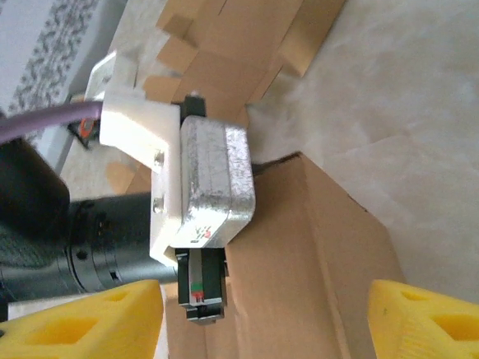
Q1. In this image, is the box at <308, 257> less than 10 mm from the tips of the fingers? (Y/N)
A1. N

